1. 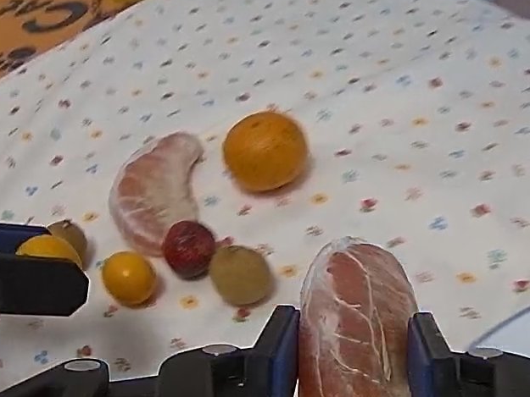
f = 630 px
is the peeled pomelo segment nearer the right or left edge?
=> right
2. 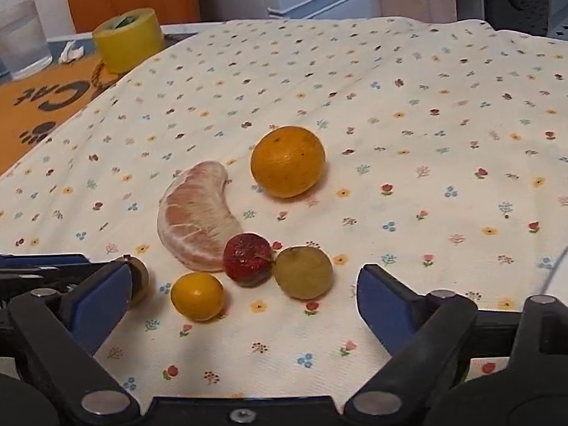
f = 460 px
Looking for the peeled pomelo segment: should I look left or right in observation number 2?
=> left
